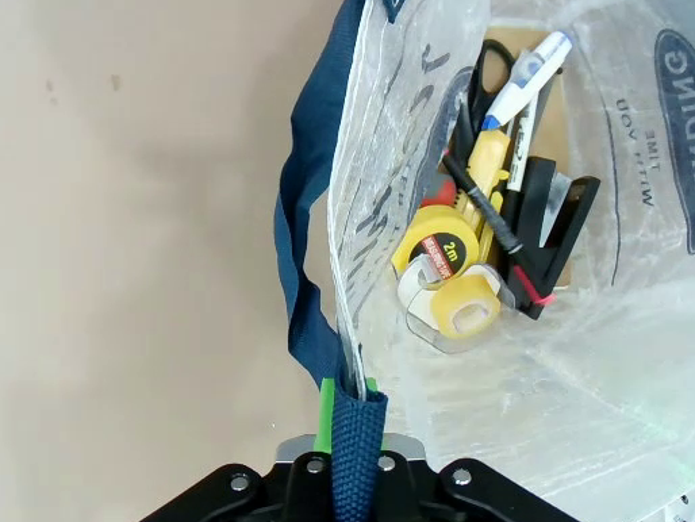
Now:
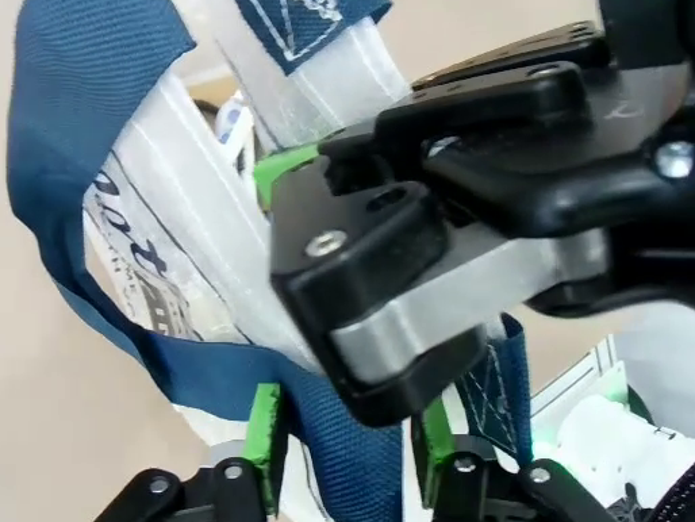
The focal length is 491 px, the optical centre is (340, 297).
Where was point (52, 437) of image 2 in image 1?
[251, 327]
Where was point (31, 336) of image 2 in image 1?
[258, 218]
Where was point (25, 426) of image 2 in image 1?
[224, 310]
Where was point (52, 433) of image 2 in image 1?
[252, 322]
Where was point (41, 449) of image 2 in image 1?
[234, 338]
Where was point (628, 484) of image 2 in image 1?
out of view
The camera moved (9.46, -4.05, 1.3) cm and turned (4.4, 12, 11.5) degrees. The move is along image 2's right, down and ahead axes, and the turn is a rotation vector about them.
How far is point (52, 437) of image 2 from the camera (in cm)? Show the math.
Match in image 1: (251, 327)
Lens distortion: too large to triangulate
Depth by eye ≈ 33.3 cm
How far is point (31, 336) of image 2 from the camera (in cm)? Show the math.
Match in image 1: (258, 218)
Lens distortion: too large to triangulate
Depth by eye ≈ 32.0 cm
